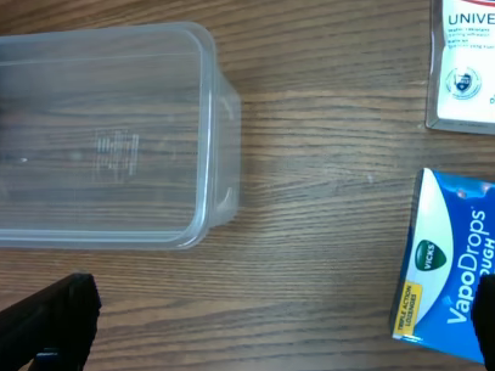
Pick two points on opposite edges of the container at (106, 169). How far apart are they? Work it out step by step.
Real size ≈ 13.6 cm
Edge pixels: (67, 32), (67, 247)
Size in the image = 247 - 32 = 215 px
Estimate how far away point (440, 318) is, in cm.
24.6
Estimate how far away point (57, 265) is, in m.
0.335
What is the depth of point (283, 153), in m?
0.313
